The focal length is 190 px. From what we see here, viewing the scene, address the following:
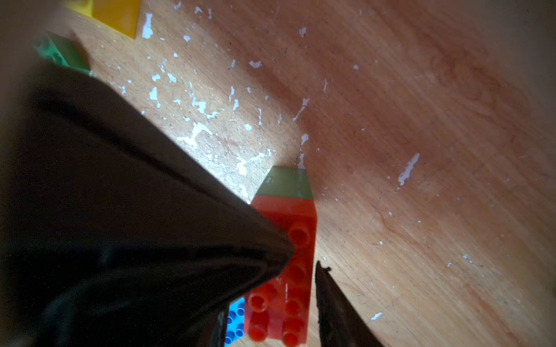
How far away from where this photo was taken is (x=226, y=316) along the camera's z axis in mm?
86

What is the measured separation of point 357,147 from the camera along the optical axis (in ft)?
0.542

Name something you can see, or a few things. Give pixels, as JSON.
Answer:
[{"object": "green brick", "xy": [287, 183]}]

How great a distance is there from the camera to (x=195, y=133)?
0.597 feet

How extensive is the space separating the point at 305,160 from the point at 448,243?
5.56 inches

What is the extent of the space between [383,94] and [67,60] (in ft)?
0.879

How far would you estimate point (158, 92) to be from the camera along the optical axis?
0.589 feet

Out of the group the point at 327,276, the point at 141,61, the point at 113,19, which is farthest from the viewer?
the point at 141,61

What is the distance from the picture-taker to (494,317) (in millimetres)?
175

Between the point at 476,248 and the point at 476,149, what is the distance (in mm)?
80

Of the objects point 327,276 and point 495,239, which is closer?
point 327,276

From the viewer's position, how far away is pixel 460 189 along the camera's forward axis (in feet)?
0.525

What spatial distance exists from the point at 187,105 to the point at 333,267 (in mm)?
197

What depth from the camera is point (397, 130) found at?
0.159 meters

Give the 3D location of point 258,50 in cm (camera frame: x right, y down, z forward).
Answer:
(-1.2, -9.3, 16.2)

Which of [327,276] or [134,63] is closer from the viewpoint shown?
[327,276]

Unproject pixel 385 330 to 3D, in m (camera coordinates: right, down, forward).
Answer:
(0.111, 0.147, 0.192)

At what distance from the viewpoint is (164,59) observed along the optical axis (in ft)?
0.569
